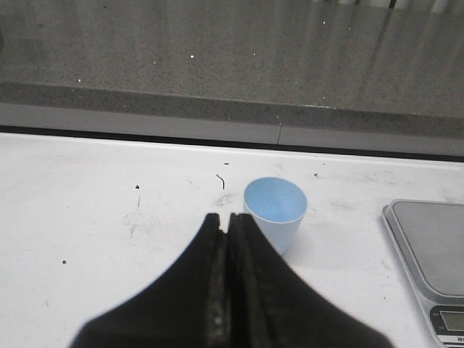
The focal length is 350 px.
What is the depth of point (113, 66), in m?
0.61
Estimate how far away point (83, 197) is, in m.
0.50
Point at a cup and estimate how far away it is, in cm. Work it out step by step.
Location: (274, 201)
Endpoints: (255, 180), (296, 230)
Size in pixels = √((296 − 255)² + (230 − 180)²) = 65 px
Real size ≈ 7.9 cm
Depth = focal length × real size ÷ size in pixels = 350 × 7.9 ÷ 65 = 42.5 cm
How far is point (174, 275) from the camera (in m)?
0.08
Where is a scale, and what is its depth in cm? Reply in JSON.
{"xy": [425, 230], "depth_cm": 45.4}
